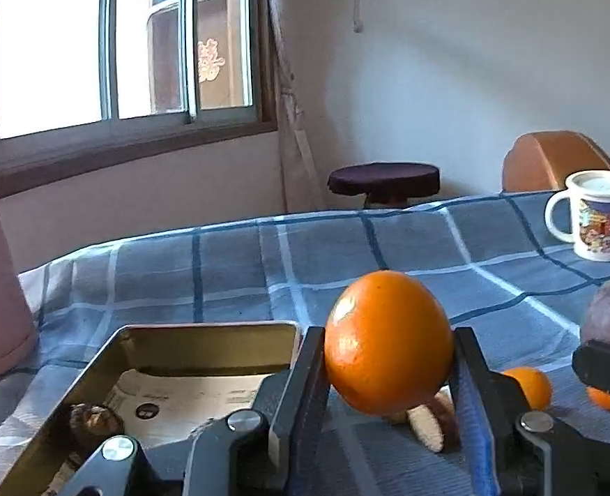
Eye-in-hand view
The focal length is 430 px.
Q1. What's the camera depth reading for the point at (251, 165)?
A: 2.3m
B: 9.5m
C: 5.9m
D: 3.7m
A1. A

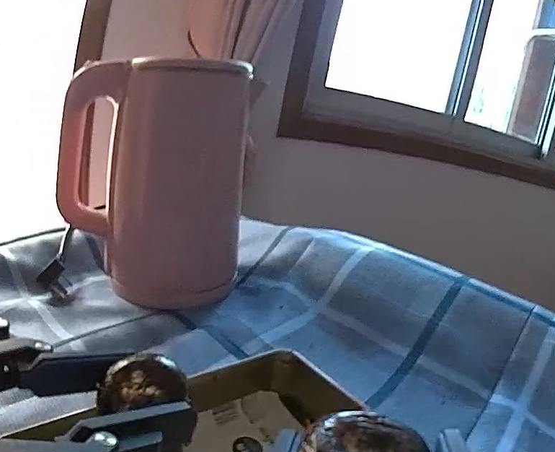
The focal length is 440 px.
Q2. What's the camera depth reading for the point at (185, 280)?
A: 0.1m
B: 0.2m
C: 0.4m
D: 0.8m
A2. C

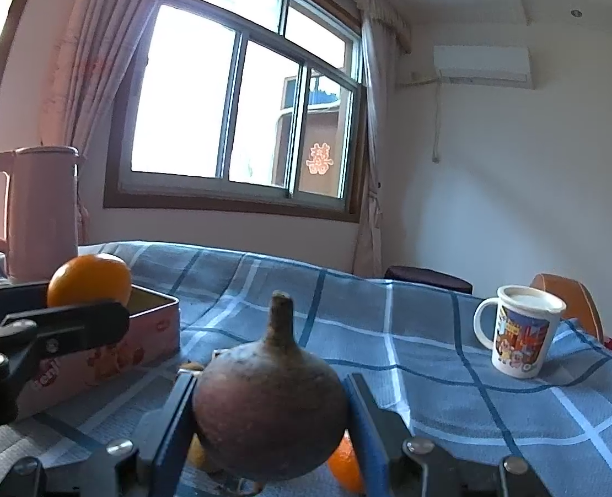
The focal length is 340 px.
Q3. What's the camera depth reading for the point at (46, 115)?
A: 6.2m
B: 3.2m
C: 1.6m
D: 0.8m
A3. D

